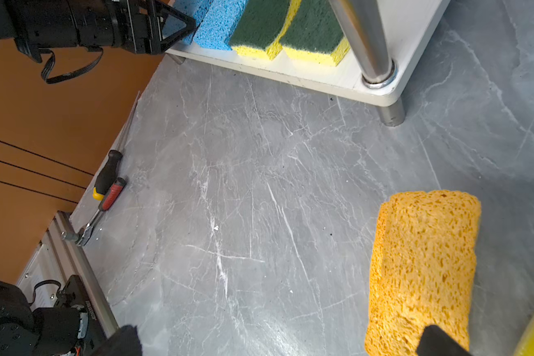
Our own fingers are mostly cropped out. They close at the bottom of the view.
> Distance from the jaw tips to the yellow sponge @ column 422, row 270 along the approach axis?
A. 5.1 inches B. 1.5 inches C. 0.8 inches D. 2.8 inches
D.
> How far must the arm move sideways so the gripper is aligned with the yellow sponge @ column 422, row 270?
A. left by 3.6 inches B. right by 3.6 inches
B.
